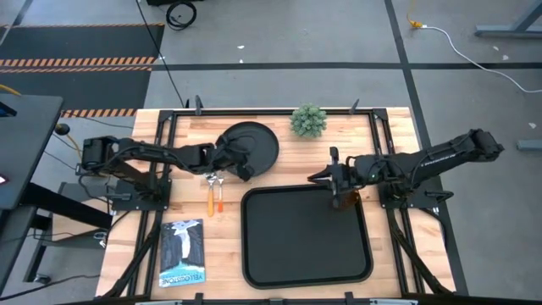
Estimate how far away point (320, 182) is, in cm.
81.7
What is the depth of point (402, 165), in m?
0.738
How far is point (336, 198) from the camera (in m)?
0.772
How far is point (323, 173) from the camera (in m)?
0.819
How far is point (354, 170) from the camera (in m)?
0.775
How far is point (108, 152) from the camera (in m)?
0.710
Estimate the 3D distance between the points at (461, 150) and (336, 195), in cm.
34.2
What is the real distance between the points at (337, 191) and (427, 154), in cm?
26.2
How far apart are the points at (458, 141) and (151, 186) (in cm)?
91.9
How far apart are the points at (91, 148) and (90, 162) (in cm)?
3.4
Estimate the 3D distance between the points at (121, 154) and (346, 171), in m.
0.596
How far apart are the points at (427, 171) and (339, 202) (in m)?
0.320
